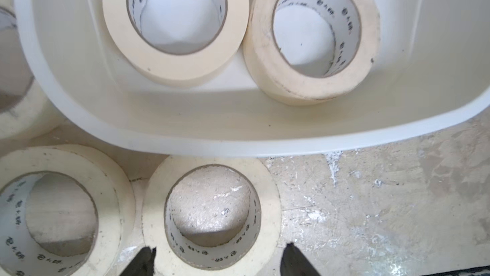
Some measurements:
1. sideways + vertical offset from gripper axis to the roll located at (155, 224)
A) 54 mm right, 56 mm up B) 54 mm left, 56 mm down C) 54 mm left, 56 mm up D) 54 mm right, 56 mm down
B
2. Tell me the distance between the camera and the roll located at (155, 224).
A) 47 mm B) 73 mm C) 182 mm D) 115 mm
C
